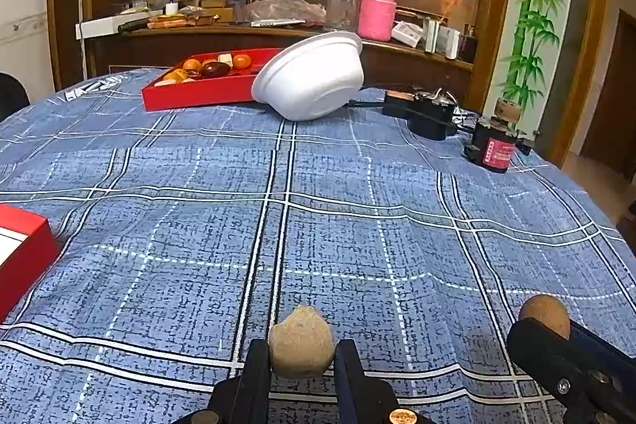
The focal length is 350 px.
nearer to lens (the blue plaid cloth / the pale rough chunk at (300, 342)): The pale rough chunk.
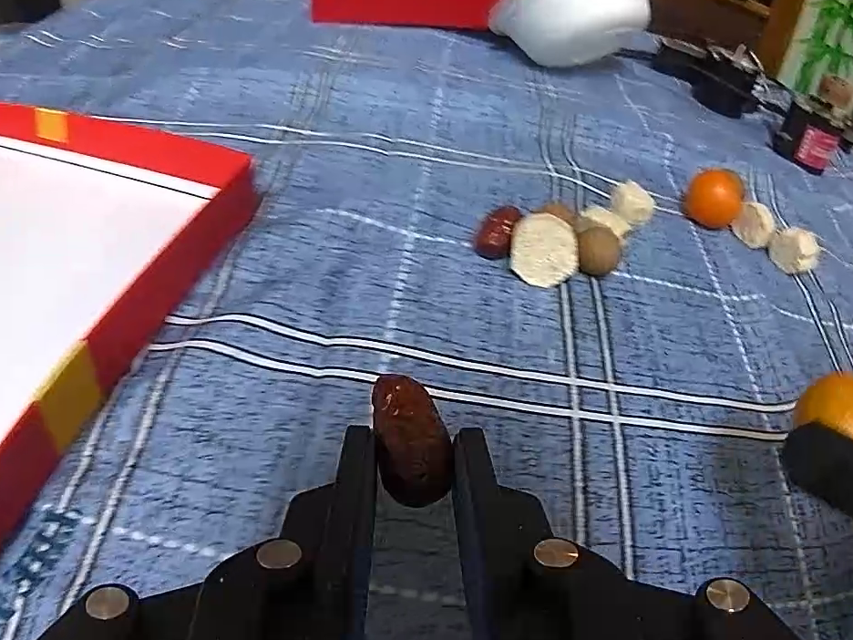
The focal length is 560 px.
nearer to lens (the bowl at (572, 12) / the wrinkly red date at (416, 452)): The wrinkly red date.
